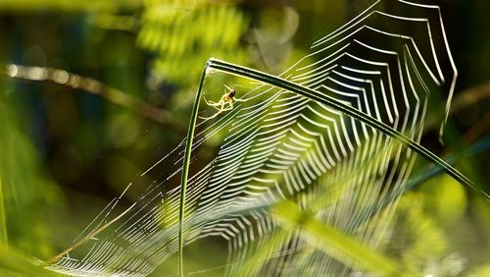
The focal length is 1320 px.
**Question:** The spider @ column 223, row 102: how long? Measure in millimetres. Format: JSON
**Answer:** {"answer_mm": 18}

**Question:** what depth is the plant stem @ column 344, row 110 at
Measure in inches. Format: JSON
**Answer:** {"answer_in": 15.8}

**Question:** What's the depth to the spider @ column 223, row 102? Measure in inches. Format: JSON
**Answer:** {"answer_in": 21.1}

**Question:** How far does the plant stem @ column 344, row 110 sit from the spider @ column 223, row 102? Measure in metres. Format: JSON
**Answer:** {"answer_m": 0.139}

